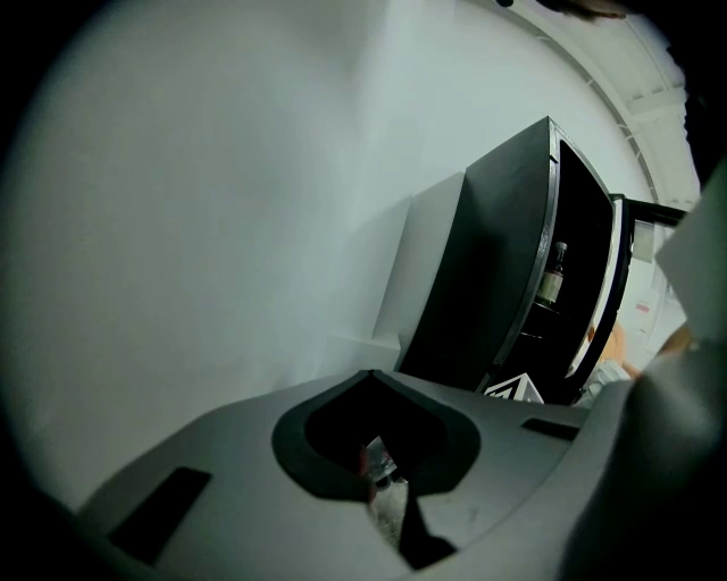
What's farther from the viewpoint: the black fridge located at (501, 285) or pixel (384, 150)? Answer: Pixel (384, 150) is further away.
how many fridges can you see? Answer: there's just one fridge.
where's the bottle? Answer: on a shelf inside the open fridge
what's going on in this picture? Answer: a tilted fisheye view from a gripper camera shows a dark fridge with its door open, standing by a plain white wall.
